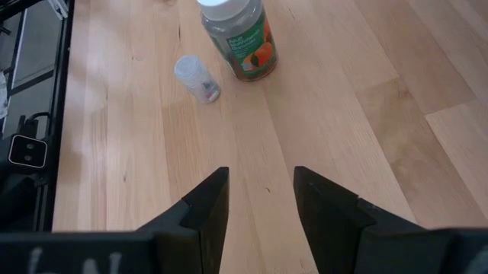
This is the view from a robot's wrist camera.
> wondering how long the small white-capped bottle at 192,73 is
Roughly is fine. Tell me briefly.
I'd guess 6 cm.
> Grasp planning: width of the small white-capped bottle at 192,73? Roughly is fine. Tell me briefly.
3 cm
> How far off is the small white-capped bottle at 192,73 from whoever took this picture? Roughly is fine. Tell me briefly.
I'd estimate 27 cm.
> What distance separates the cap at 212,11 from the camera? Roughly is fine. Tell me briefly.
22 cm.
